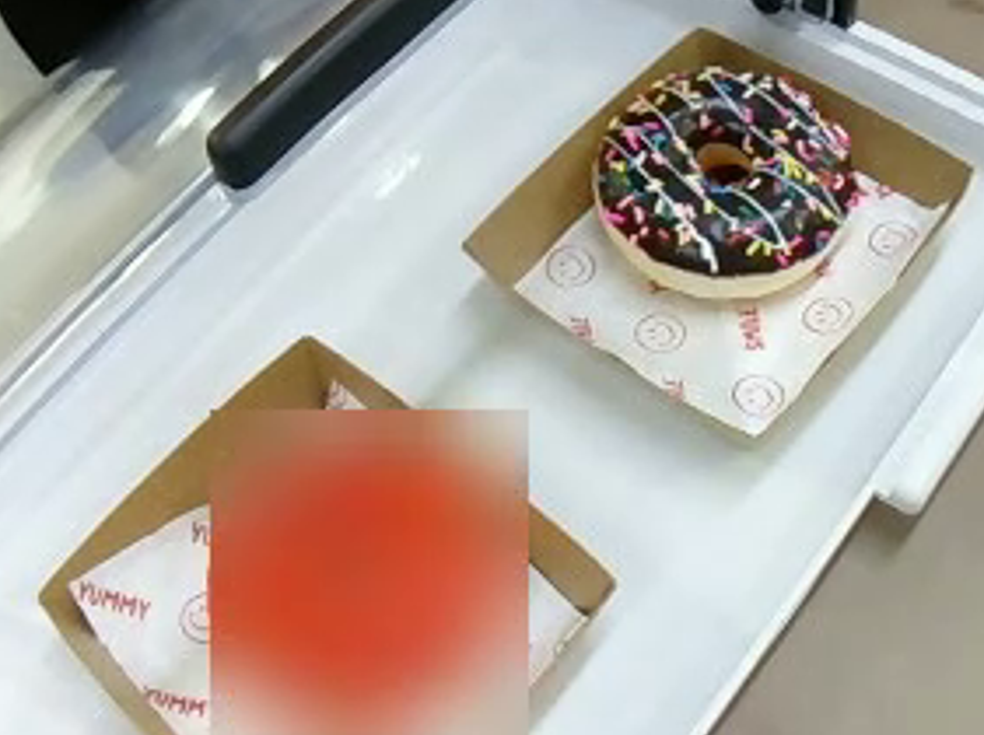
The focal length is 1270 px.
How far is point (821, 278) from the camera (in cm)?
46.6
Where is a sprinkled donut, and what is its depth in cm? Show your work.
Pixel: (726, 176)
Endpoints: (635, 102), (814, 264)
Size in the image = sqrt((814 - 635)**2 + (264 - 102)**2) = 241 px
Physical size ~ 9.0 cm
Depth = focal length * physical size / size in the image = 1270 * 9.0 / 241 = 47.4 cm
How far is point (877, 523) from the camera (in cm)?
42.3
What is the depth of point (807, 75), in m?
0.51
